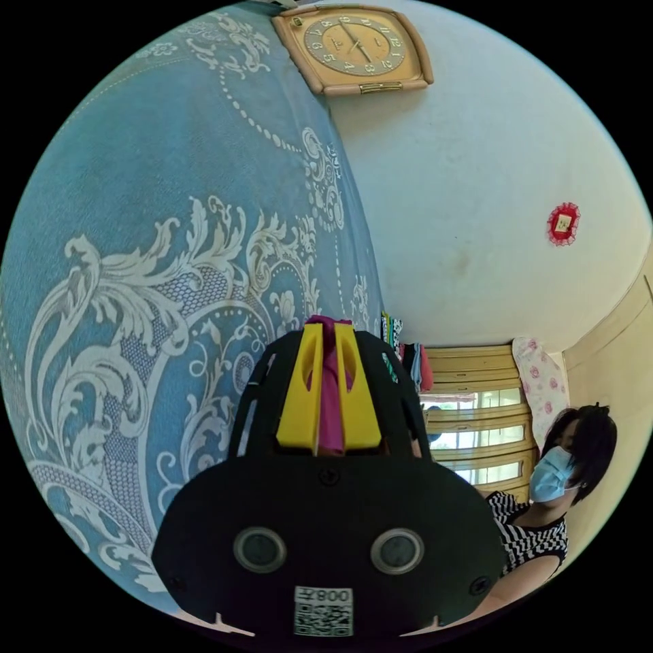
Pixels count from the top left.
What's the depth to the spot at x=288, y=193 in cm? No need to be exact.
23 cm.
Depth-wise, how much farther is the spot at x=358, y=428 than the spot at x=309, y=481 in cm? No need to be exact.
2 cm.
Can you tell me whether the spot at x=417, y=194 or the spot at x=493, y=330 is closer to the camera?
The spot at x=417, y=194.
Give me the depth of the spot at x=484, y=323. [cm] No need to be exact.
143 cm.
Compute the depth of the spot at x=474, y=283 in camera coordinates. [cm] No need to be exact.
105 cm.
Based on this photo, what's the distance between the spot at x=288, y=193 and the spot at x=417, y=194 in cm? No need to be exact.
73 cm.
